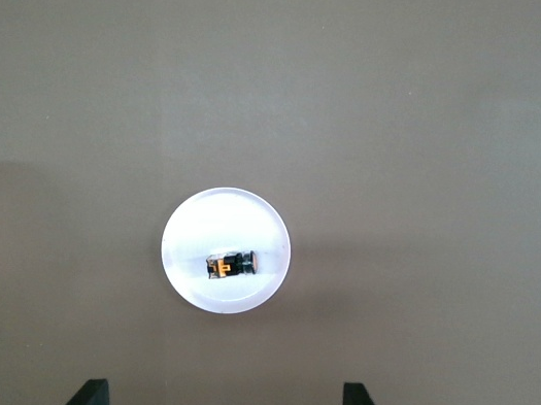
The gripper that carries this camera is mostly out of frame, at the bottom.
How far to the side of the end effector does the plate @ (223, 220) lie?
Answer:
Left: 1.3 inches.
Advance the TCP 12 inches along its approach direction: would it remain short of the plate @ (223, 220)? Yes or no?
Answer:
Yes.
Is the plate @ (223, 220) higher or lower than the gripper's aim point in the wrist camera, and by what distance?
Answer:
Up: 2.0 inches.
